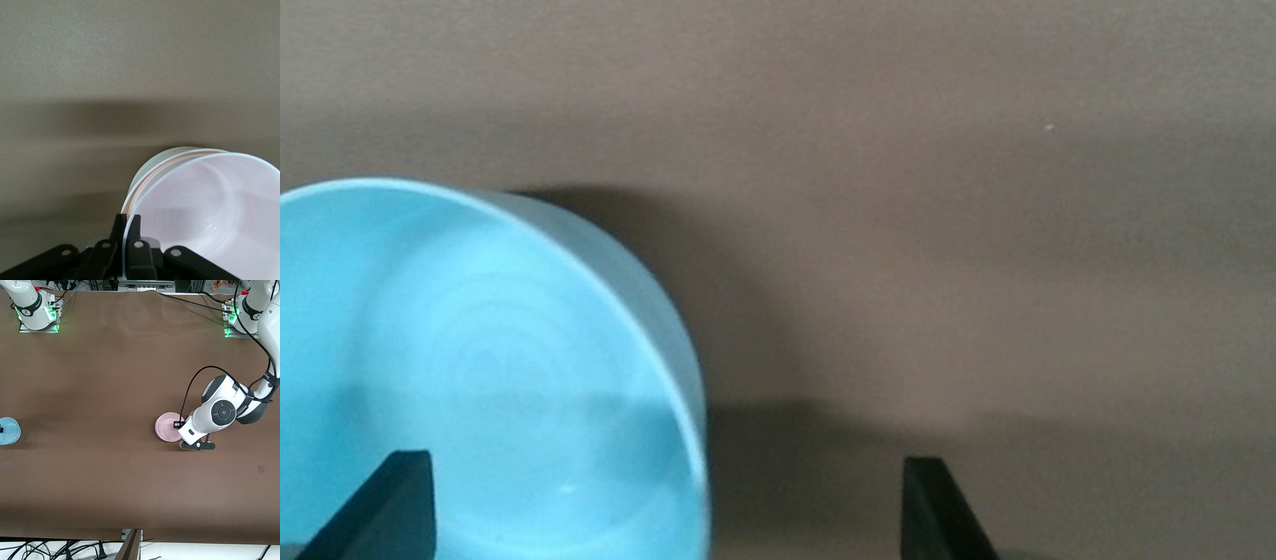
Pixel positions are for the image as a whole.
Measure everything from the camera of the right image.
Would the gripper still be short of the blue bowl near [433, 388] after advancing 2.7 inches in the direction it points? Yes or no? No.
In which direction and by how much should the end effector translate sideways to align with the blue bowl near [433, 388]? 2.4 inches to the left.
